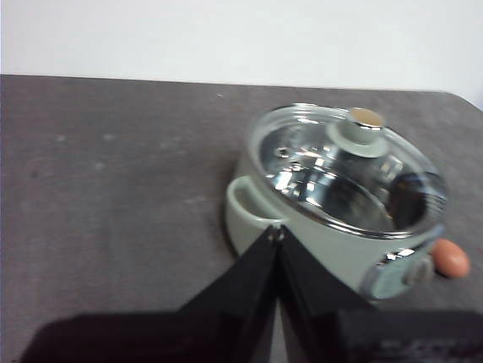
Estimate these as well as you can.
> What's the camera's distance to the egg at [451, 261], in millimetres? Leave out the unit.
507
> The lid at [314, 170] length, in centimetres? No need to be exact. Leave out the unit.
23
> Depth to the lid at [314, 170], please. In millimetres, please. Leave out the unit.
538
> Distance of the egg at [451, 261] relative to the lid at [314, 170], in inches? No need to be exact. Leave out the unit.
8
